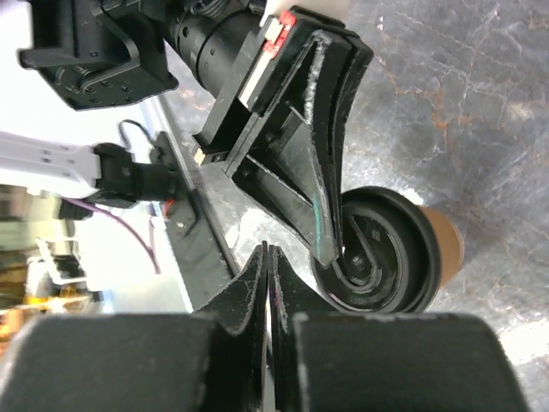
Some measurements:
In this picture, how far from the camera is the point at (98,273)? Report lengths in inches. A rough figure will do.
I'd estimate 34 in.
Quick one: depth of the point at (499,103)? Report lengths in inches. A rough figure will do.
I'd estimate 9 in.
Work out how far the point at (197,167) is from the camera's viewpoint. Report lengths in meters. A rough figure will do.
0.53 m.
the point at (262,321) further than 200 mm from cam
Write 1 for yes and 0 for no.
0
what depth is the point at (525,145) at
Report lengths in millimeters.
Its depth is about 228 mm.
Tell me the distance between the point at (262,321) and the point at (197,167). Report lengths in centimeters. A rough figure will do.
Close to 47 cm.
